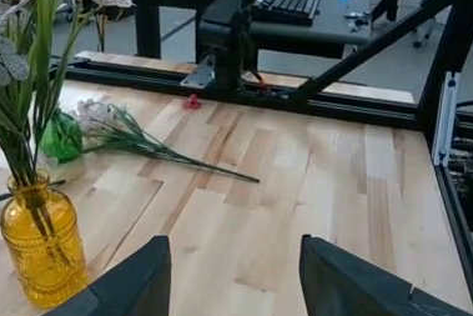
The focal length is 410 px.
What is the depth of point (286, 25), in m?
1.011
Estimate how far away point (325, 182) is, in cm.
55.7
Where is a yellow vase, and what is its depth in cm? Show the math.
Position in the image: (38, 216)
Endpoints: (9, 250), (77, 231)
Size in the image = sqrt((77 - 9)^2 + (250 - 231)^2) = 71 px
Actual size: about 5.8 cm
Depth = focal length * actual size / size in the image = 410 * 5.8 / 71 = 33.5 cm
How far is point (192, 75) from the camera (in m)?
0.801
